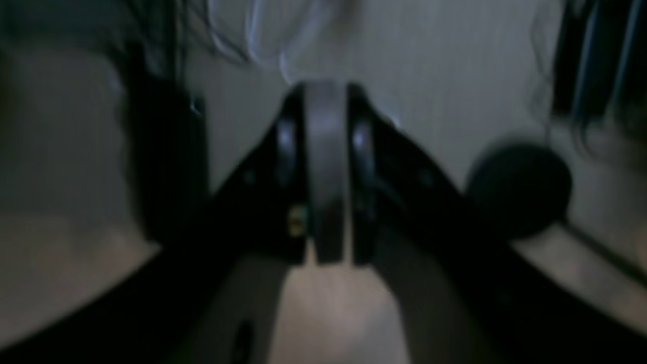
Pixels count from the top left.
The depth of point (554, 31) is 35 cm.
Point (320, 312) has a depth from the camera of 42 cm.
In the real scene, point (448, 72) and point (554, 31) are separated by 10 cm, point to point.
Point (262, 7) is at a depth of 34 cm.
